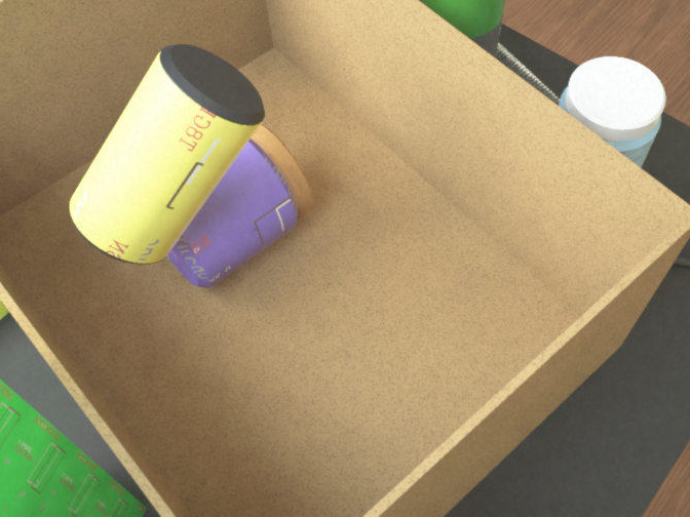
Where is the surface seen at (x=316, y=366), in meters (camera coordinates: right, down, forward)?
(-0.020, 0.076, 0.553)

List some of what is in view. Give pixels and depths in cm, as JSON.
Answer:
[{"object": "jar", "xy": [243, 211], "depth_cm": 53.7}, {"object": "can", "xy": [165, 154], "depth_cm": 43.3}]

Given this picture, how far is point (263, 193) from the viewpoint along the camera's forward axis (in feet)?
1.778

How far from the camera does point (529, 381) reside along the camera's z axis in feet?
1.229

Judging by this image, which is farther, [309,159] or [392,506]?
[309,159]

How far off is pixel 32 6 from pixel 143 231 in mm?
184

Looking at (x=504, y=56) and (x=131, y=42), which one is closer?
(x=131, y=42)

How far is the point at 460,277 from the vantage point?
0.584 m

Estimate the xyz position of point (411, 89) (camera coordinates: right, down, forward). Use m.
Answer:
(0.047, -0.121, 0.562)

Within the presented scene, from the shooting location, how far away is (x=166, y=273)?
0.597 m

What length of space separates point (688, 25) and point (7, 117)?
1857mm

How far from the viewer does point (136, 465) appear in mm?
354

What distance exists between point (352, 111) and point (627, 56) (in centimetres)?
149.0

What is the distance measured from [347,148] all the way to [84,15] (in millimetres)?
219

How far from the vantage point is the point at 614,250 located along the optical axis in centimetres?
48.2

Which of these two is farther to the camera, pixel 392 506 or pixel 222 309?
pixel 222 309

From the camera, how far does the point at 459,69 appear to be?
498mm

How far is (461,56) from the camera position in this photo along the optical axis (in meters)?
0.488
